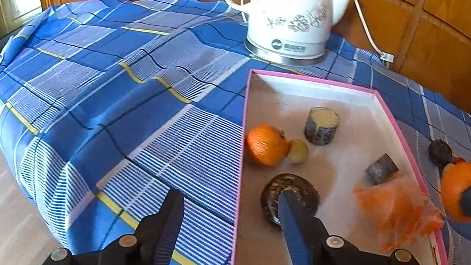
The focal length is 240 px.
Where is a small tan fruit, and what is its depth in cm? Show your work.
Location: (298, 153)
Endpoints: (295, 163), (301, 140)
Size in the image = √((301 − 295)² + (163 − 140)²) = 24 px
Real size ≈ 2.3 cm
Distance from the camera = focal length × real size ÷ size in the image = 240 × 2.3 ÷ 24 = 23.0 cm
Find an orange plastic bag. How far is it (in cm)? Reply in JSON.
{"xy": [402, 214], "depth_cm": 14.2}
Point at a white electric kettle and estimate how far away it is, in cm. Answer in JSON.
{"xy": [293, 11], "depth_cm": 32.8}
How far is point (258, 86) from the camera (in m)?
0.309
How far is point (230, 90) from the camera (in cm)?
31.9
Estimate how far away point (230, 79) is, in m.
0.337
